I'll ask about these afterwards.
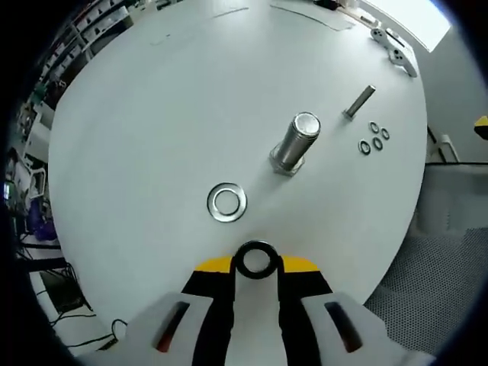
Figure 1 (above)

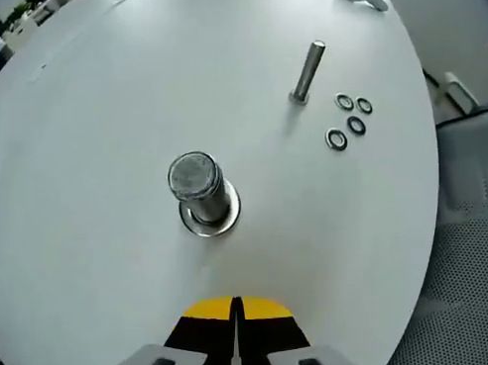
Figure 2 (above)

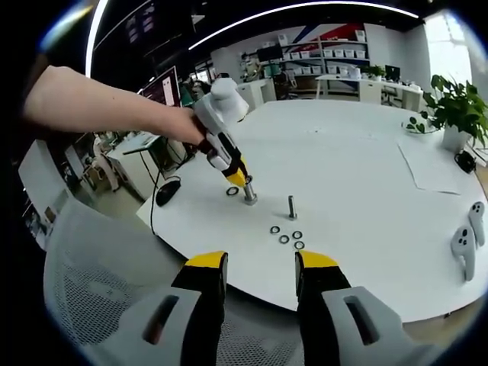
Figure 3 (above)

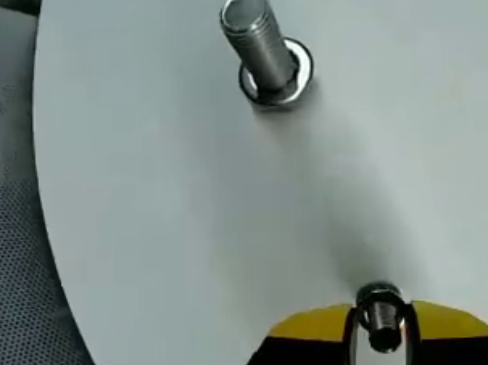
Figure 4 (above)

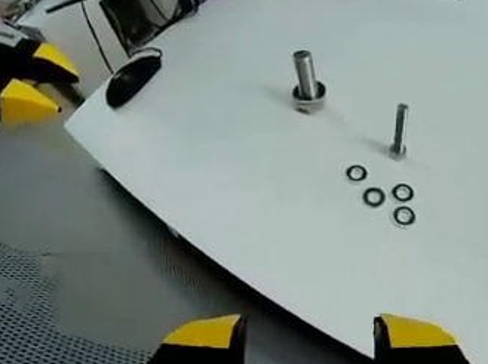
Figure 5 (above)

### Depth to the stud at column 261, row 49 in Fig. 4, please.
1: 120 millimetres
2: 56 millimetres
1

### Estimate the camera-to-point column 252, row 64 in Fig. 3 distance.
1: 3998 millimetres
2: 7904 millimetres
1

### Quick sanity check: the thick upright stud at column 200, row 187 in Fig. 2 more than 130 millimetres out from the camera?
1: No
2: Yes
1

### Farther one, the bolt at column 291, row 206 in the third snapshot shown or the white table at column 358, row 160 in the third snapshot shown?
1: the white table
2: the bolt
1

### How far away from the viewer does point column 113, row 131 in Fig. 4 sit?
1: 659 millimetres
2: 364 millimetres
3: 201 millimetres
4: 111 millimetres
3

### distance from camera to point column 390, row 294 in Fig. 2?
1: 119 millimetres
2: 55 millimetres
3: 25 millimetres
1

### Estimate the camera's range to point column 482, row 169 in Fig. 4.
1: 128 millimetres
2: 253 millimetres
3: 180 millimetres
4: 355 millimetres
1

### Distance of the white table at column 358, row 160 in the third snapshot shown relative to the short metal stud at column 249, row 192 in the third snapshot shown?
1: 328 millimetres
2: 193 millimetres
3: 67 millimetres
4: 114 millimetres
1

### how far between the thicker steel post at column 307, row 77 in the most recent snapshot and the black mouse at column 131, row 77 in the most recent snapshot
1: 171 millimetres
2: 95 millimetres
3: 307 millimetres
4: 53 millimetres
3

